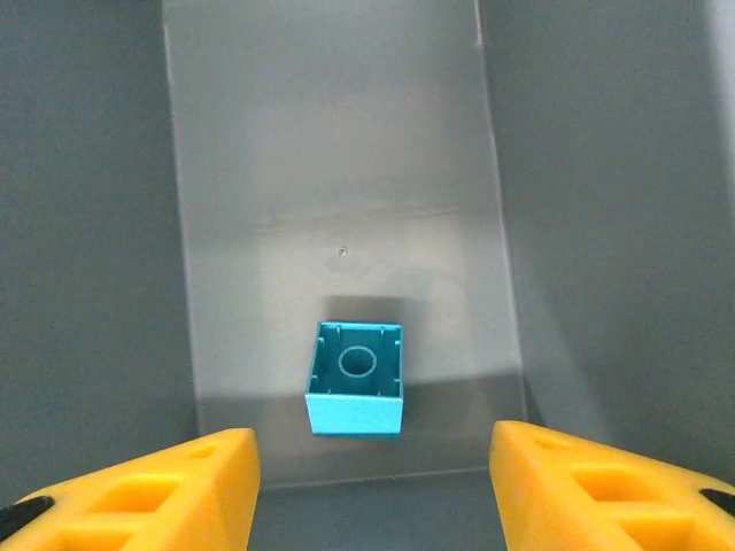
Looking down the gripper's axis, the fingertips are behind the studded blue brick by 4 centimetres.
